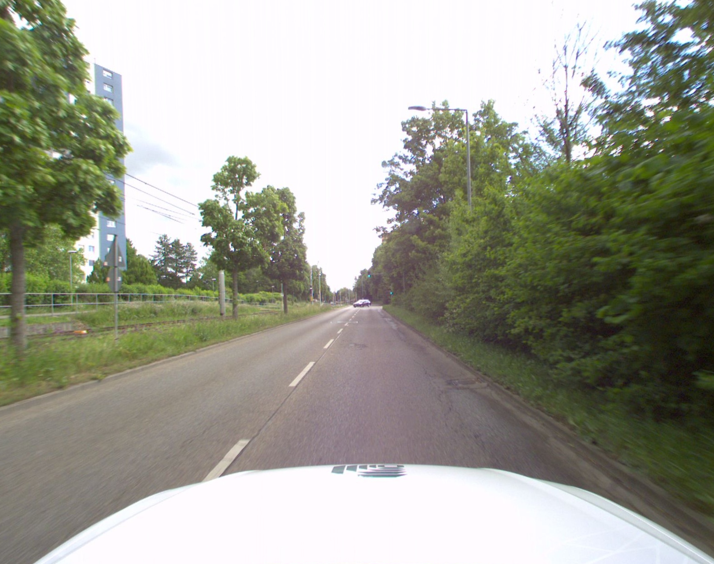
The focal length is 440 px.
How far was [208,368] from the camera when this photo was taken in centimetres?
1003

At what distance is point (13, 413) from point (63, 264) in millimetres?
53391

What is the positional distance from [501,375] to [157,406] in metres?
5.40

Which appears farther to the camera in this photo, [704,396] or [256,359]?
[256,359]

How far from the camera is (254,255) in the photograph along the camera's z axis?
20956 millimetres

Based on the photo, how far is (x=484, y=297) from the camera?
390 inches

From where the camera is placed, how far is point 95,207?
9.10m

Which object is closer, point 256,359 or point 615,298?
point 615,298

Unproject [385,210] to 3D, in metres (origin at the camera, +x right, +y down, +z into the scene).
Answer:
(1.89, -4.65, 29.60)

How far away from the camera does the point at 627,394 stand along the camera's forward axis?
174 inches

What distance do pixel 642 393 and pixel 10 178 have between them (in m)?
9.45

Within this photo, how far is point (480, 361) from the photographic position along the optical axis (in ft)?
28.5

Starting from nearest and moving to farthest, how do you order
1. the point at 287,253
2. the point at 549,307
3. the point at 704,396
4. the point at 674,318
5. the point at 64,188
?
the point at 674,318 → the point at 704,396 → the point at 549,307 → the point at 64,188 → the point at 287,253

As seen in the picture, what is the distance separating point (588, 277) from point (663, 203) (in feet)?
5.70

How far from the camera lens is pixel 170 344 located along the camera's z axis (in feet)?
41.4

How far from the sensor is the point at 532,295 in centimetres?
710

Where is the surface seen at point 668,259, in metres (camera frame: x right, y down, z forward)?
(2.32, -0.16, 3.28)

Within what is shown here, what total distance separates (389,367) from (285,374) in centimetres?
233

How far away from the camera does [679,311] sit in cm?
384

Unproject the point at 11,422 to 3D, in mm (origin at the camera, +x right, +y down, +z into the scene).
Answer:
(-4456, 1794, 5712)

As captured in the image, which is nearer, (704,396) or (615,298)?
(615,298)

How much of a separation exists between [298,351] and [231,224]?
31.4 ft

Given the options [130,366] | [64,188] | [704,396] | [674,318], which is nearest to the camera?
[674,318]
